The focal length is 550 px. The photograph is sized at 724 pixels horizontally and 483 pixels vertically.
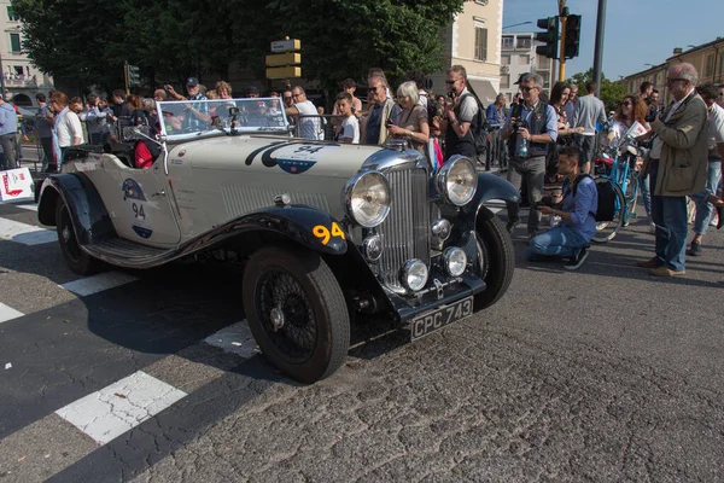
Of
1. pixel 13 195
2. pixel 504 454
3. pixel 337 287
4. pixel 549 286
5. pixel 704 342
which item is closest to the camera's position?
pixel 504 454

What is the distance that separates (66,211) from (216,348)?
114 inches

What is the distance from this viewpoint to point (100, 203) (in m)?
5.41

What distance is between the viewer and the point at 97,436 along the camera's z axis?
2.82 m

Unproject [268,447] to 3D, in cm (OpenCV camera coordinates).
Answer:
(-46, 101, 266)

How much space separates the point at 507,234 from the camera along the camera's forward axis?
406 centimetres

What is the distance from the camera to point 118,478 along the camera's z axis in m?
2.47

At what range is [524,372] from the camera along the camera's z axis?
130 inches

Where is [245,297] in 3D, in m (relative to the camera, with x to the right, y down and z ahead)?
(-0.74, 0.35, 3.45)

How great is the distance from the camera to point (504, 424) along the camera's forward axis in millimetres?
2770

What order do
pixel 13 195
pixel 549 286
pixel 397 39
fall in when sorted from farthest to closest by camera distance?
1. pixel 397 39
2. pixel 13 195
3. pixel 549 286

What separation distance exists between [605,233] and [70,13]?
116 feet

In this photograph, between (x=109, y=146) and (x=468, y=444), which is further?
(x=109, y=146)

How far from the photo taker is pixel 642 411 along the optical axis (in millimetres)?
2850

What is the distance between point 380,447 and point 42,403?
2.03m

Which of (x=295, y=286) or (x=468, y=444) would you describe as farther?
(x=295, y=286)

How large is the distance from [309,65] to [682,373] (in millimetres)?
22665

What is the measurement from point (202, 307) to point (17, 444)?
6.39 feet

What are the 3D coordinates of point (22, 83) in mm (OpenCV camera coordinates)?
(-38372, -17789, 61594)

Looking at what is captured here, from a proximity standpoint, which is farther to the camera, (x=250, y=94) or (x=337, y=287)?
(x=250, y=94)

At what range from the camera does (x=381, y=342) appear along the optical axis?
378 cm

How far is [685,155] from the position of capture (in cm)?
486

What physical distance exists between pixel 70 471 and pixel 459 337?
8.03 ft
